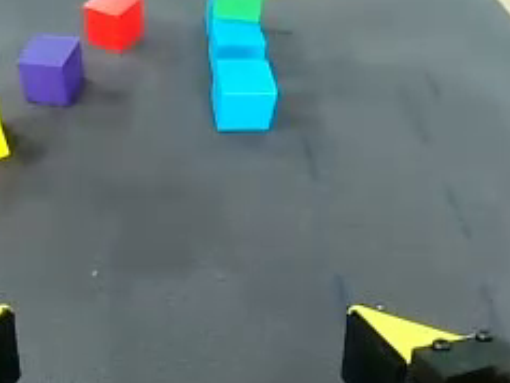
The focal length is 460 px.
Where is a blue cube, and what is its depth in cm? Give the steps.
Position in the image: (242, 82)
Endpoints: (245, 59), (245, 130)
Size in pixels = 130 − 59 = 71 px
Actual size ≈ 4.0 cm
Distance from the camera = focal length × actual size / size in pixels = 460 × 4.0 / 71 = 25.9 cm
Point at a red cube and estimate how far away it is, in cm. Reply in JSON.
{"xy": [112, 13], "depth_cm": 28.2}
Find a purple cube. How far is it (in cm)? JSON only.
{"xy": [50, 61], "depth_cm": 24.4}
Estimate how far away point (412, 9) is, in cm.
37.9
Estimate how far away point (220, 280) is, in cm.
19.6
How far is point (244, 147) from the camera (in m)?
0.250
